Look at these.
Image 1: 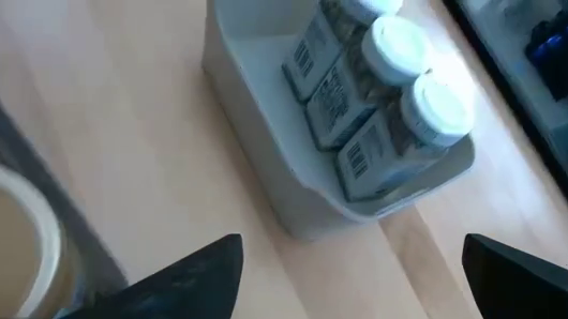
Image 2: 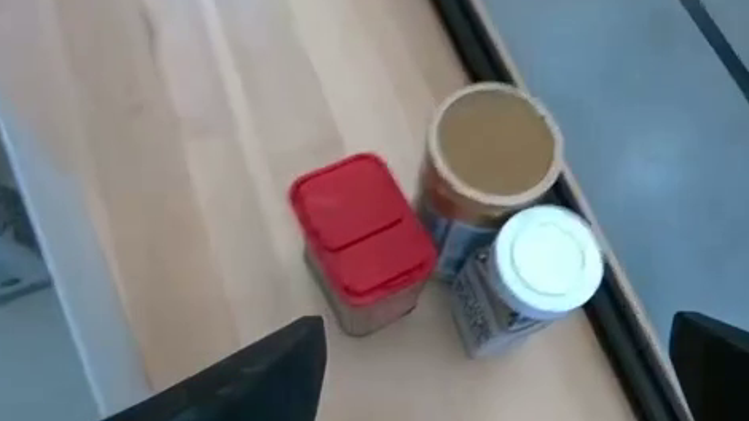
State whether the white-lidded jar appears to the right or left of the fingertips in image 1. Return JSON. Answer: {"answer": "right"}
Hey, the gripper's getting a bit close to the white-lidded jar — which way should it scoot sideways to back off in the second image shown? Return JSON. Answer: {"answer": "left"}
